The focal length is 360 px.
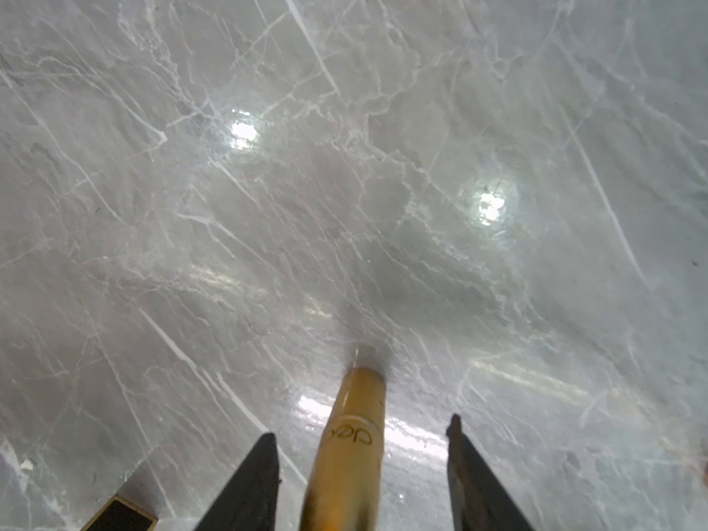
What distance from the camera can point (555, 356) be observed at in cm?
13.6

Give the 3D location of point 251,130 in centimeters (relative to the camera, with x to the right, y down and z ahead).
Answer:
(-3.9, -4.8, 13.8)

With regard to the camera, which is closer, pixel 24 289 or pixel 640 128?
pixel 640 128

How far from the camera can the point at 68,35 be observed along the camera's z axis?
0.463 ft

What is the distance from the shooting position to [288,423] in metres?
0.154

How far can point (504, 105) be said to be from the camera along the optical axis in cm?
12.5

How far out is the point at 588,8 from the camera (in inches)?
4.61

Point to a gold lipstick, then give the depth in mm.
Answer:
(350, 463), 96 mm

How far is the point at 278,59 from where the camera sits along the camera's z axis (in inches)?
5.22

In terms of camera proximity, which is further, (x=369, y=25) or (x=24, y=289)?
(x=24, y=289)

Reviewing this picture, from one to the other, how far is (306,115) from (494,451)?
140 mm

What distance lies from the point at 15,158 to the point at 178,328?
94 millimetres

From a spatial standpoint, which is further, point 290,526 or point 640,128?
point 290,526

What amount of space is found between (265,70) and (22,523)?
8.66 inches

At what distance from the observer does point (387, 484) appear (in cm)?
15.2

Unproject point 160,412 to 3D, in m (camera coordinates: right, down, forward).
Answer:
(-0.082, 0.058, 0.161)

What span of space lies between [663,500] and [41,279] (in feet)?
0.860

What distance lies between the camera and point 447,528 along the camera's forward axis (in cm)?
15.2
